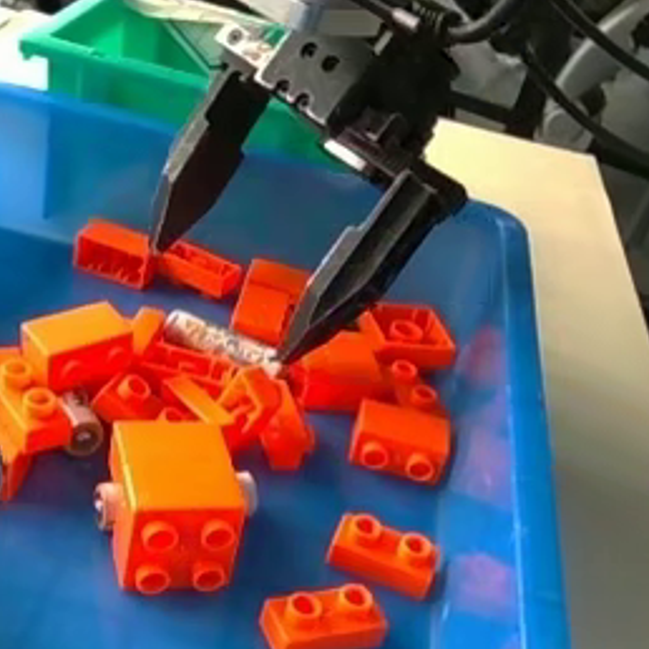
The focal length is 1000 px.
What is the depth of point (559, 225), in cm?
55.8
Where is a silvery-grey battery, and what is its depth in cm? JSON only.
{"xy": [189, 330], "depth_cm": 34.9}
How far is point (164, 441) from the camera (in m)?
0.27
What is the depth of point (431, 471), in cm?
31.6
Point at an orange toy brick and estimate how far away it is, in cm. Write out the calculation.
Pixel: (325, 625)
Edges: (263, 633), (382, 613)
Span in the image = sqrt((382 - 263)^2 + (633 - 613)^2) = 121 px
Real span: about 3.2 cm
Distance = focal length * real span / span in the image = 1000 * 3.2 / 121 = 26.4 cm
